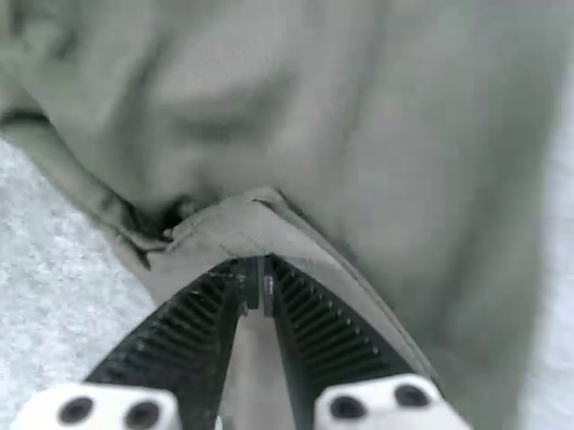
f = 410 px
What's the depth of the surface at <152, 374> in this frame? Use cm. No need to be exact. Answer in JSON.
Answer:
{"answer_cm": 8}
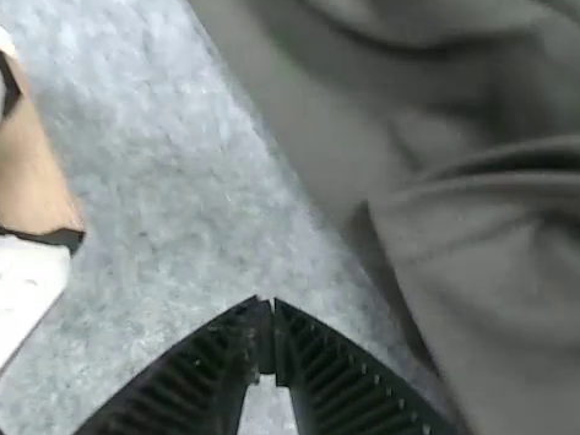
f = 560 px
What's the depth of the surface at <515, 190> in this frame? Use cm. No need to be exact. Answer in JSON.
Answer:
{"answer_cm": 16}
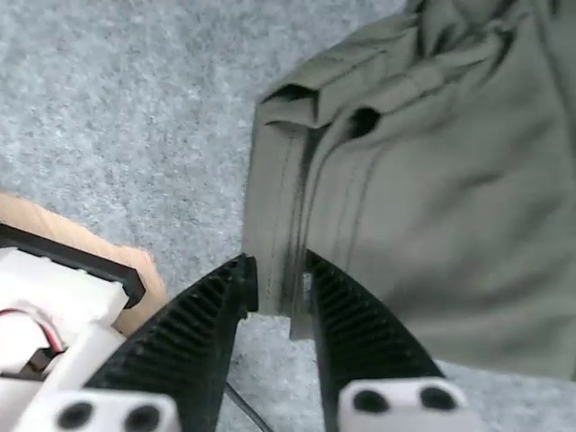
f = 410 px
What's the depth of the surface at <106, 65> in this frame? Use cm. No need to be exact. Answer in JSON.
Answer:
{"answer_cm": 12}
